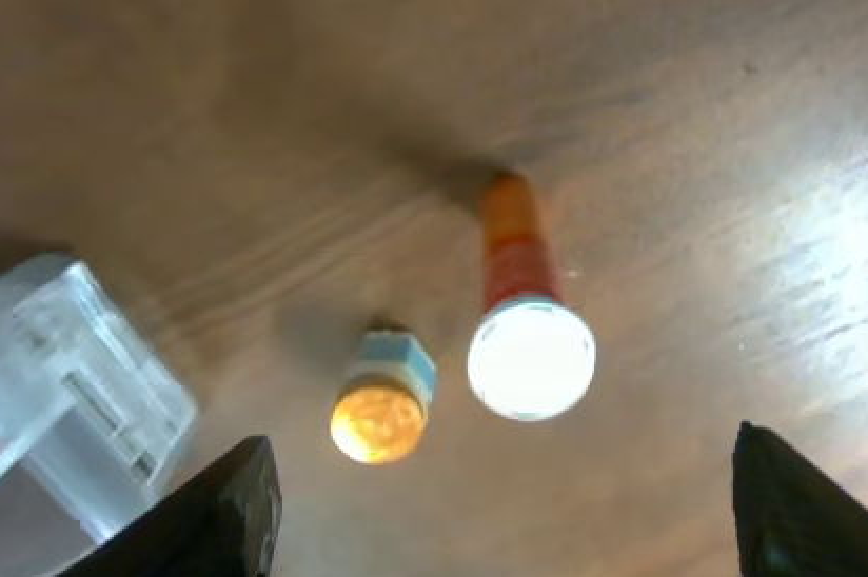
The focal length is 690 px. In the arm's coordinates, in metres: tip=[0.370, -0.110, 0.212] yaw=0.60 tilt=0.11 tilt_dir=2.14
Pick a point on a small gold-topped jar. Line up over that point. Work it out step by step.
Small gold-topped jar: pixel (382, 399)
Where the gripper would land: (479, 147)
Gap right in the image ≈ -0.040 m
Gap up in the image ≈ -0.097 m
Image right, in the arm's axes = (cos(yaw), sin(yaw)) = (cos(0.60), sin(0.60)) = (0.825, 0.565)
Image up, in the arm's axes = (-sin(yaw), cos(yaw)) = (-0.565, 0.825)
Move = gap right × image right + gap up × image up = -0.040 × (0.825, 0.565) + (-0.097) × (-0.565, 0.825) = (0.022, -0.103) m
New position = tip + move = (0.370, -0.110) + (0.022, -0.103) = (0.392, -0.213) m
Length of the move = √(0.022² + (-0.103)²) = 0.105 m
Lined up before moving (within 0.02 m)? 0.105 ≥ 0.02, so no
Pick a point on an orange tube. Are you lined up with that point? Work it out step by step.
Orange tube: pixel (525, 297)
Where the gripper would land: (479, 147)
Gap right in the image ≈ 0.014 m
Gap up in the image ≈ -0.015 m
Image right, in the arm's axes = (cos(yaw), sin(yaw)) = (cos(0.60), sin(0.60)) = (0.825, 0.565)
Image up, in the arm's axes = (-sin(yaw), cos(yaw)) = (-0.565, 0.825)
Move = gap right × image right + gap up × image up = 0.014 × (0.825, 0.565) + (-0.015) × (-0.565, 0.825) = (0.020, -0.004) m
New position = tip + move = (0.370, -0.110) + (0.020, -0.004) = (0.390, -0.114) m
Length of the move = √(0.020² + (-0.004)²) = 0.02040 m
Lined up (within 0.02 m)? 0.02040 ≥ 0.02, so no
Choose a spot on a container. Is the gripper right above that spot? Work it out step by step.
Container: pixel (129, 399)
Where the gripper would land: (479, 147)
Gap right in the image ≈ -0.151 m
Gap up in the image ≈ -0.102 m
Image right, in the arm's axes = (cos(yaw), sin(yaw)) = (cos(0.60), sin(0.60)) = (0.825, 0.565)
Image up, in the arm's axes = (-sin(yaw), cos(yaw)) = (-0.565, 0.825)
Move = gap right × image right + gap up × image up = -0.151 × (0.825, 0.565) + (-0.102) × (-0.565, 0.825) = (-0.067, -0.169) m
New position = tip + move = (0.370, -0.110) + (-0.067, -0.169) = (0.303, -0.279) m
Length of the move = √((-0.067)² + (-0.169)²) = 0.182 m
Lined up (within 0.02 m)? 0.182 ≥ 0.02, so no
